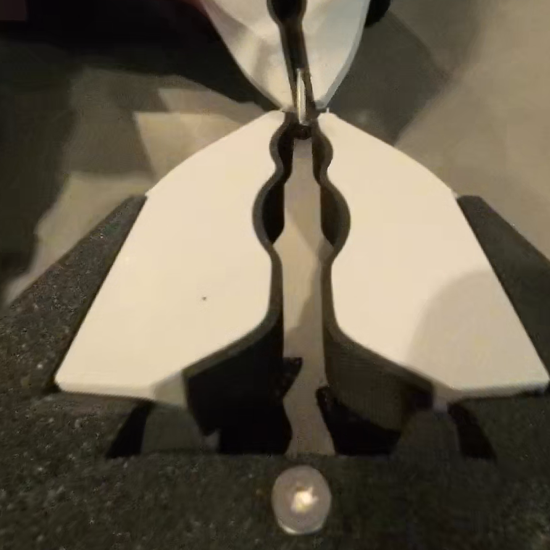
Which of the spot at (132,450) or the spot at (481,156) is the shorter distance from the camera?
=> The spot at (132,450), it seems.
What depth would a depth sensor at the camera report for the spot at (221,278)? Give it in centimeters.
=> I'd say 8.0 cm.
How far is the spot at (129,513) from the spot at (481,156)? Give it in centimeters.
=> My estimate is 18.4 cm.
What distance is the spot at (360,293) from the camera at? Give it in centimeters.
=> The spot at (360,293) sits about 7.7 cm away.
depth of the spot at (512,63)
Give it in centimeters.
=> Close to 21.0 cm.
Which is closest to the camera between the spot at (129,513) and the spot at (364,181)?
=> The spot at (129,513) is nearer.
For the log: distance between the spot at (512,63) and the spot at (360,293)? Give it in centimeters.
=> approx 19.4 cm
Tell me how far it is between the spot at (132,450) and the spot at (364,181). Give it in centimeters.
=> About 6.0 cm.
